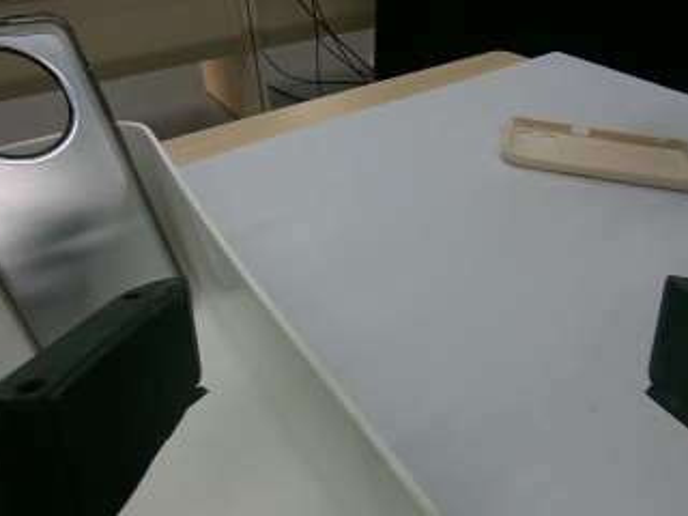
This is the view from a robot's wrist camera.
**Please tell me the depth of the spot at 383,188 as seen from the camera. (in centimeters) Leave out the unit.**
38.2

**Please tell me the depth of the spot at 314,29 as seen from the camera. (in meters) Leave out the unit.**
1.736

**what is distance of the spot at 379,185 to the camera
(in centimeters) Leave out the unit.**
38.6

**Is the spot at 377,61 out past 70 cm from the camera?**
yes

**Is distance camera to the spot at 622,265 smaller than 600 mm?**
yes

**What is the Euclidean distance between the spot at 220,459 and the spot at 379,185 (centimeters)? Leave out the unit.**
24.2

